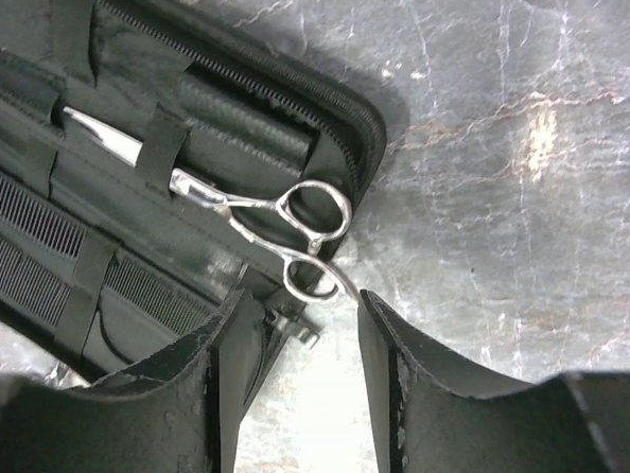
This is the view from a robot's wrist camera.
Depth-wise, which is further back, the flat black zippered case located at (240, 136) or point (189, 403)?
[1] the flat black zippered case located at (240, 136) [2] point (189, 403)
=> [1] the flat black zippered case located at (240, 136)
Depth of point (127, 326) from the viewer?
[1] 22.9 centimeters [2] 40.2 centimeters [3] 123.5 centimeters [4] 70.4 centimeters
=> [1] 22.9 centimeters
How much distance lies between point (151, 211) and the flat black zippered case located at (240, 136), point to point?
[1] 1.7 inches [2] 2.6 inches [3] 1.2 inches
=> [2] 2.6 inches
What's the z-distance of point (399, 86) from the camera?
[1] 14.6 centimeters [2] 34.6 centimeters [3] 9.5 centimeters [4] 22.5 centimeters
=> [1] 14.6 centimeters
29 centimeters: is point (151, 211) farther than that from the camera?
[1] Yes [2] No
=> [2] No
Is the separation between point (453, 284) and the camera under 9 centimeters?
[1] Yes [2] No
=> [2] No
